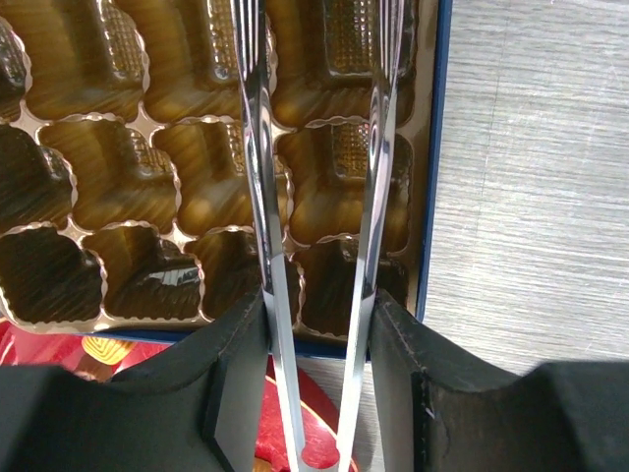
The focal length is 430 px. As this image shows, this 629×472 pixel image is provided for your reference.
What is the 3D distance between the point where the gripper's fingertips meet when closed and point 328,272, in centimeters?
4.9

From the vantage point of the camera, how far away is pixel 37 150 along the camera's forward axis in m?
0.199

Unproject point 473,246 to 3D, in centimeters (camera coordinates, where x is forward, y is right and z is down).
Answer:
(19.5, 7.4, 0.5)

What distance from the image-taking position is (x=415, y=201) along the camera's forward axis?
12.7 centimetres

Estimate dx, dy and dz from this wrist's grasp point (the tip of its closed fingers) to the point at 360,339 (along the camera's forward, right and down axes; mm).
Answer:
(-18, 13, 12)

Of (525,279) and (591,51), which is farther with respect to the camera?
(525,279)

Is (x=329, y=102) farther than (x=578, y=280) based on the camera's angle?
No

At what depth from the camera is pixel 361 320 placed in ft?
0.423

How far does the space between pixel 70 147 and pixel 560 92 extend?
0.608 ft

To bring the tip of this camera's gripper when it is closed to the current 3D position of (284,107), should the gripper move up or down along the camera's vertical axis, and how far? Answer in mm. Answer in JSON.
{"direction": "up", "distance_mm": 60}

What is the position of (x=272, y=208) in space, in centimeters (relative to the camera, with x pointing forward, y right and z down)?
(12.0, -1.2, -0.8)

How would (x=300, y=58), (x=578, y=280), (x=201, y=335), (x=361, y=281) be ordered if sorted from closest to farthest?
(x=201, y=335) → (x=361, y=281) → (x=300, y=58) → (x=578, y=280)

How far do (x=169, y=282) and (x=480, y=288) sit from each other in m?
0.150

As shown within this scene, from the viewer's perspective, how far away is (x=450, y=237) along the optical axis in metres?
0.195

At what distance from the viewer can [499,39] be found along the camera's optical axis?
149 millimetres

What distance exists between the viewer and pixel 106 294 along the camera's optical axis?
0.186m

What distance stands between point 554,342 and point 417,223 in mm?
138

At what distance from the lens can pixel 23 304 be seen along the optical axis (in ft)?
0.631

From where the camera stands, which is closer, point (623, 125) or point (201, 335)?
point (201, 335)

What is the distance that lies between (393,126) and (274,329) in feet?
0.228

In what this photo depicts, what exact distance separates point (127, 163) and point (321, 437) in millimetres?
215

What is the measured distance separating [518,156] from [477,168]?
0.054 feet

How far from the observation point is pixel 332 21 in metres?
0.151

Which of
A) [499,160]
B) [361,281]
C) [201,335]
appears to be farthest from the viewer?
[499,160]

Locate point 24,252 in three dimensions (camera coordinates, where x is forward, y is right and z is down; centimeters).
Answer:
(19.4, -13.1, 0.7)

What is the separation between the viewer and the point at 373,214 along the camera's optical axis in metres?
0.119

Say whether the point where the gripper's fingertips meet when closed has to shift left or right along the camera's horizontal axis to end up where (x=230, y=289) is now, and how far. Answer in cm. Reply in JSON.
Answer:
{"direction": "left", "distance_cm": 4.0}
